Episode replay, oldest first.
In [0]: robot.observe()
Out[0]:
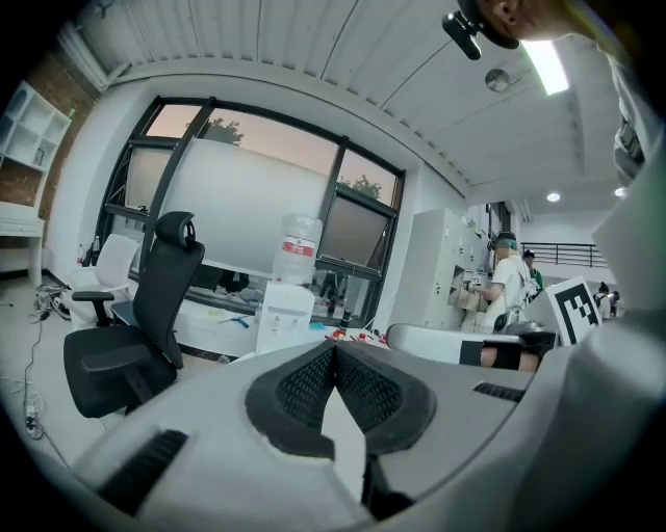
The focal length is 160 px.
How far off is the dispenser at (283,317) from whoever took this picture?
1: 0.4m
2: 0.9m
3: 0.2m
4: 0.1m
2: 0.9m
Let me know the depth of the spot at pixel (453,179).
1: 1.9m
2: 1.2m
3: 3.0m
1: 1.9m
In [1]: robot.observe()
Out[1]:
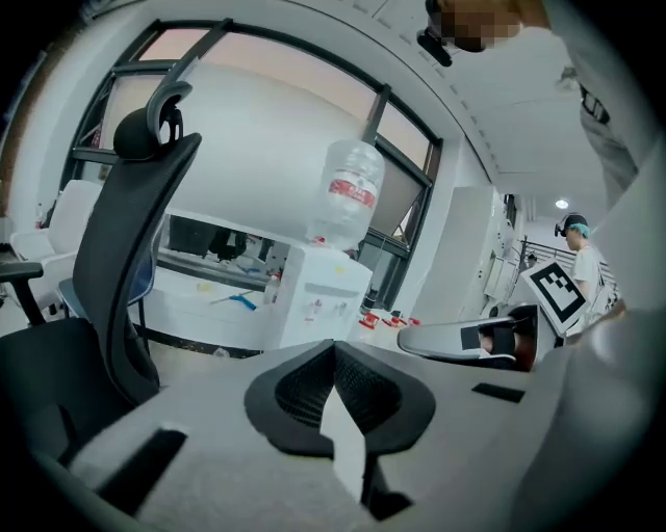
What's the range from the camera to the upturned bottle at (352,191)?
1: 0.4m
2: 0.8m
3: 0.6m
3: 0.6m
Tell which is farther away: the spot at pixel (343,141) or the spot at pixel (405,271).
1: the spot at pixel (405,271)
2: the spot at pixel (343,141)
1: the spot at pixel (405,271)
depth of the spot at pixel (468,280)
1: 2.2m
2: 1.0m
2: 1.0m
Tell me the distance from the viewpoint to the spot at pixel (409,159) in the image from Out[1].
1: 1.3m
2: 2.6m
1: 1.3m
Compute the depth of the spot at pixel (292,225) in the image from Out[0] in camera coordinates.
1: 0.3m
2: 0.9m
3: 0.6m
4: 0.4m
2: 0.9m
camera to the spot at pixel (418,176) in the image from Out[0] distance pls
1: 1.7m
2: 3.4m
1: 1.7m
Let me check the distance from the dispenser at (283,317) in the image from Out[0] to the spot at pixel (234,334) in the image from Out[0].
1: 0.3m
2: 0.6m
2: 0.6m
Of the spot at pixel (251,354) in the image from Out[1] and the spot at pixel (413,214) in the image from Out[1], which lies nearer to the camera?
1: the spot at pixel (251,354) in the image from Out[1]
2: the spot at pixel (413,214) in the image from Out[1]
1: the spot at pixel (251,354) in the image from Out[1]
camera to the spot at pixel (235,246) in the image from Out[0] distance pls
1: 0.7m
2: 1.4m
2: 1.4m
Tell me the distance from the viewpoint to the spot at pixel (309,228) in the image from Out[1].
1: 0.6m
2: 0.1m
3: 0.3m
1: 0.6m
